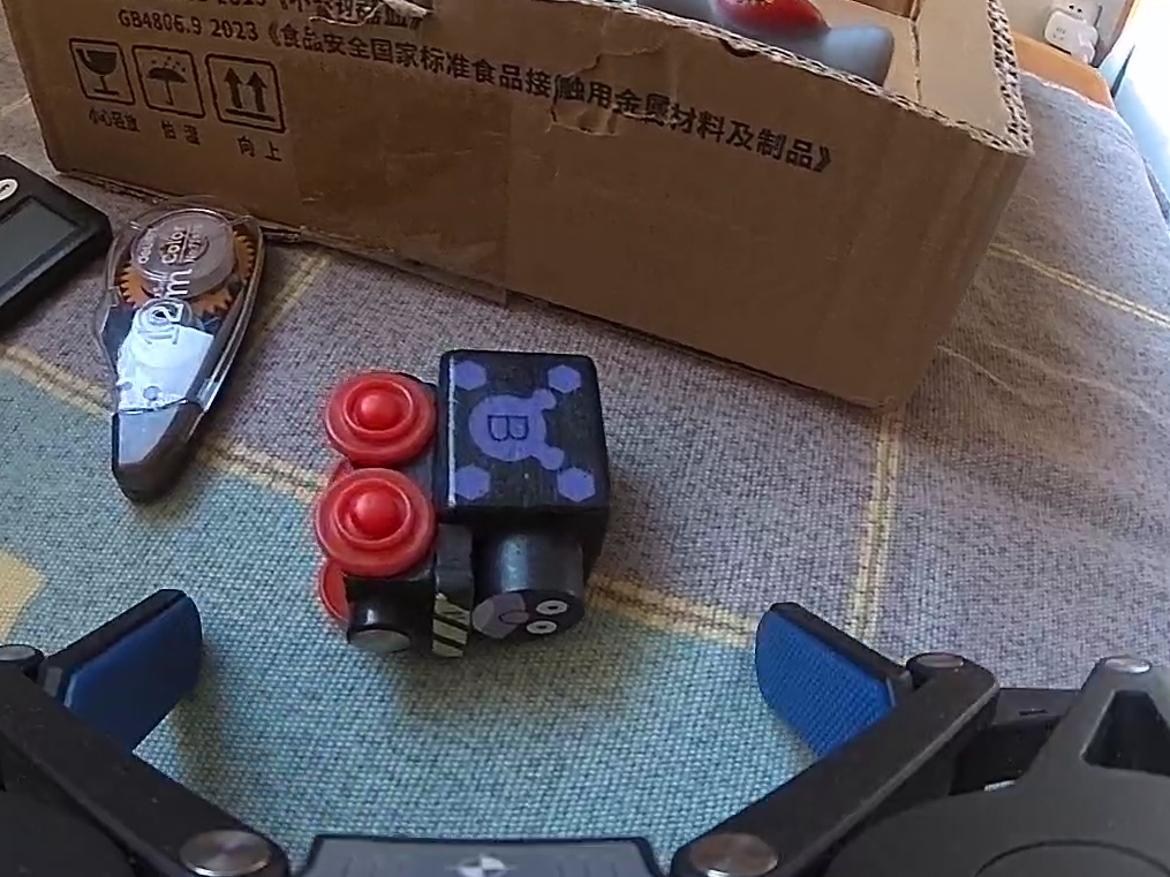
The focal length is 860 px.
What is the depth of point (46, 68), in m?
0.20
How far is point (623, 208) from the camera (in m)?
0.17
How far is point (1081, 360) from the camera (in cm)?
20.2
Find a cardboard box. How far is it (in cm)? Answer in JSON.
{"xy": [679, 180], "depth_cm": 15.9}
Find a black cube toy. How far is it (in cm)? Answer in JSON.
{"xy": [461, 513], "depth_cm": 13.7}
